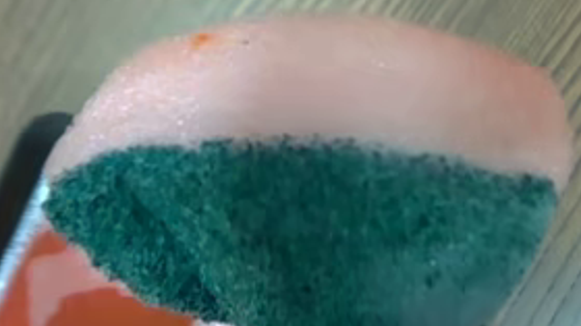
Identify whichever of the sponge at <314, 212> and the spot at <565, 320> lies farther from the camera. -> The spot at <565, 320>.
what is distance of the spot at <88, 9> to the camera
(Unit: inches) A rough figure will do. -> 16 in.
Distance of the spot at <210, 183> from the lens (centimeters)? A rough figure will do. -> 7 cm.
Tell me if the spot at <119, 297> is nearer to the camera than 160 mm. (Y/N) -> N.
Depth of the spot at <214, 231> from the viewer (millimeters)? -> 69 mm.
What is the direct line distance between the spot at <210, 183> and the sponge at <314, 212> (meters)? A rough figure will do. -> 0.01 m.
